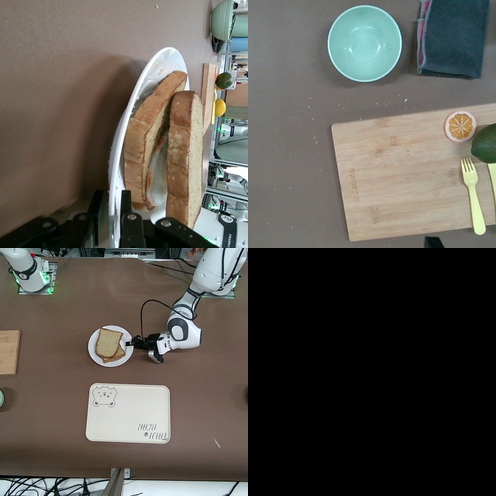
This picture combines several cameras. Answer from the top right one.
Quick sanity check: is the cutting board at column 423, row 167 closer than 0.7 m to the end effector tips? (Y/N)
Y
